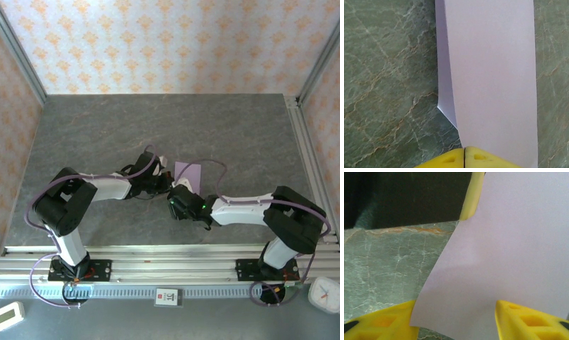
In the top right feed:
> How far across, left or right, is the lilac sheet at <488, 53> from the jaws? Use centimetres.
right 1.3
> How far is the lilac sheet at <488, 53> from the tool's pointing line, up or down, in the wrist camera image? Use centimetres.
up 3.3
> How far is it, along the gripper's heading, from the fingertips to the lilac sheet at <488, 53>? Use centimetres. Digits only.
5.8
